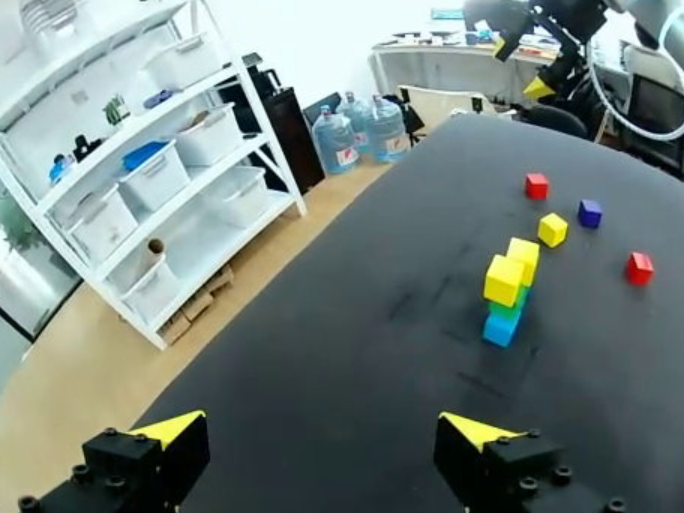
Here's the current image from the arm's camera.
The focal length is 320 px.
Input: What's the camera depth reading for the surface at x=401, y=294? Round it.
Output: About 37 cm.
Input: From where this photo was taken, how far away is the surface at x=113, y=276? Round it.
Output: Estimated at 124 cm.
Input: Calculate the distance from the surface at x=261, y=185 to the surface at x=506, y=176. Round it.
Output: About 131 cm.
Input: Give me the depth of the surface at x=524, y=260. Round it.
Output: Roughly 26 cm from the viewpoint.
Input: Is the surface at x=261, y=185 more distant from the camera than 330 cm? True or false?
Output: false
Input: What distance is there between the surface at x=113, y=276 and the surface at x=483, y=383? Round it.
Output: 158 cm
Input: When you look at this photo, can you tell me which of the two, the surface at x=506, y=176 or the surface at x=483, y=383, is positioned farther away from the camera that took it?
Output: My answer is the surface at x=506, y=176.
